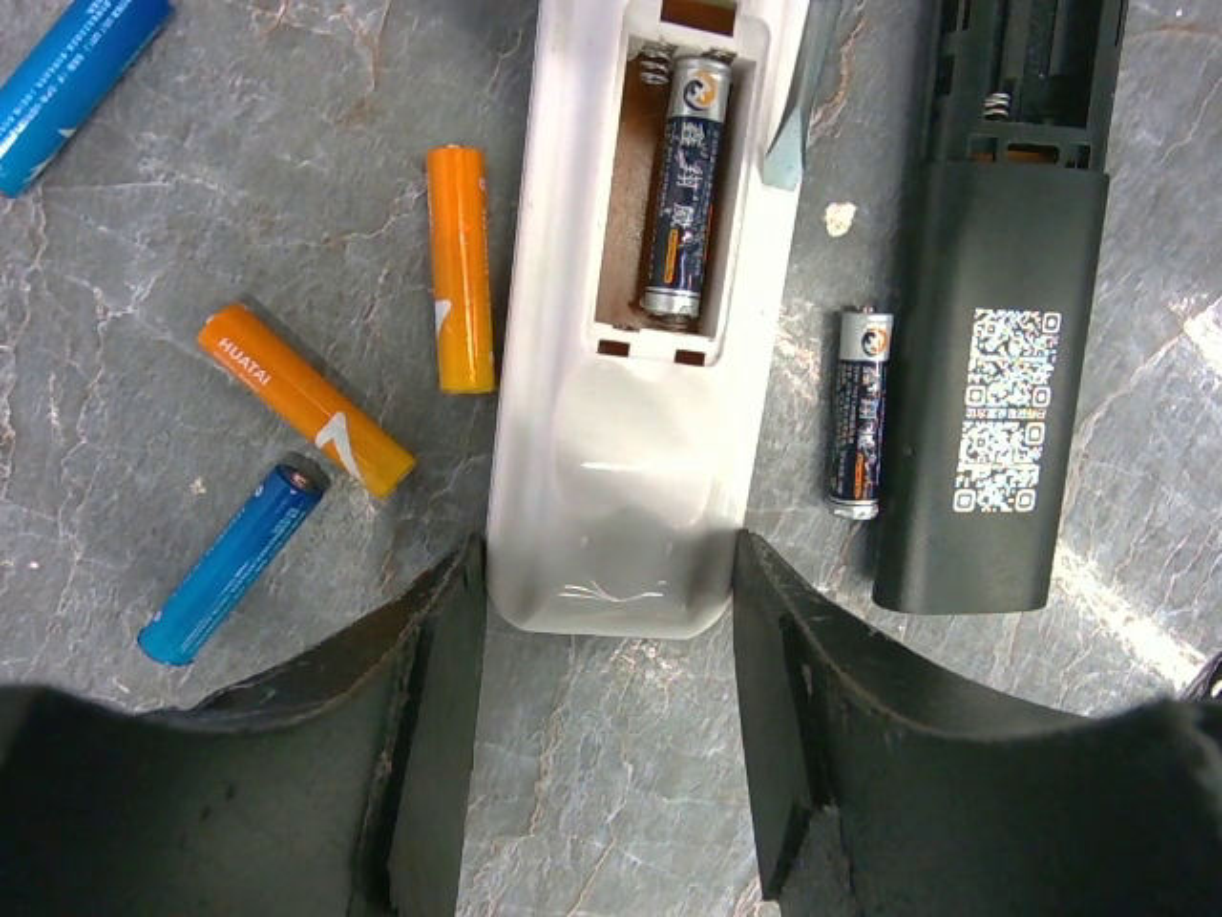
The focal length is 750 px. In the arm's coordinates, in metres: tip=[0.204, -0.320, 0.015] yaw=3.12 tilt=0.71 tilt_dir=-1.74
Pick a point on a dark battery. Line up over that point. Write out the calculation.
Dark battery: at (863, 333)
Going straight down, the gripper lands at: (611, 558)
Gap right in the image: about 0.050 m
Gap up in the image: about 0.044 m
Image right, in the arm's axes = (cos(yaw), sin(yaw)) = (cos(3.12), sin(3.12)) = (-1.000, 0.022)
Image up, in the arm's axes = (-sin(yaw), cos(yaw)) = (-0.022, -1.000)
Move = gap right * image right + gap up * image up = 0.050 * (-1.000, 0.022) + 0.044 * (-0.022, -1.000) = (-0.051, -0.043) m
Target = tip + move = (0.204, -0.320) + (-0.051, -0.043) = (0.153, -0.363) m
Distance to move = sqrt((-0.051)^2 + (-0.043)^2) = 0.067 m
Lined up to begin with (within 0.02 m)? 0.067 >= 0.02, so no
